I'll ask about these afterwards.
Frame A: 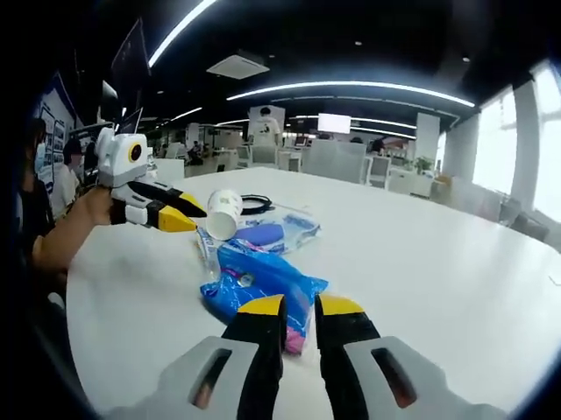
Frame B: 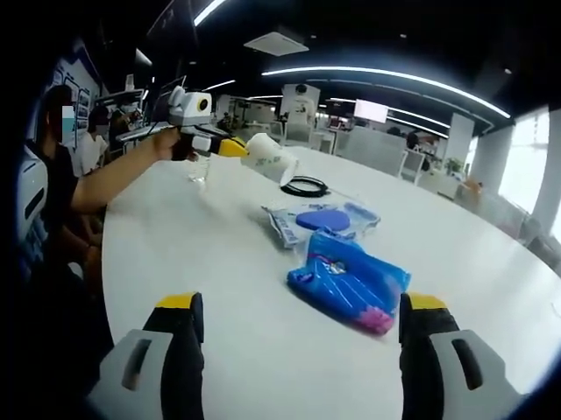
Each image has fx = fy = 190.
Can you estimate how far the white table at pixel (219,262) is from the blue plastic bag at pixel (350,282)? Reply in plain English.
The blue plastic bag at pixel (350,282) and the white table at pixel (219,262) are 16.7cm apart.
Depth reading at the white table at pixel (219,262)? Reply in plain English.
The camera is separated from the white table at pixel (219,262) by 22.7cm.
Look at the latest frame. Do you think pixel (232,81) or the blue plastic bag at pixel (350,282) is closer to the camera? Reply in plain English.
Weighing pixel (232,81) against the blue plastic bag at pixel (350,282) for camera distance, the nearer is the blue plastic bag at pixel (350,282).
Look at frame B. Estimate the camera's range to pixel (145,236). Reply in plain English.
The distance between the lens and pixel (145,236) is 23.2cm.
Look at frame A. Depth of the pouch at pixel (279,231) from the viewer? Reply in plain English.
The pouch at pixel (279,231) is at a depth of 34.5cm.
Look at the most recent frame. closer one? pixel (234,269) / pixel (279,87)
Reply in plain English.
Between pixel (234,269) and pixel (279,87), the one closer to the camera is pixel (234,269).
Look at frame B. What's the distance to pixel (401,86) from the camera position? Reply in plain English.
Pixel (401,86) appears at a camera distance of 358.6cm.
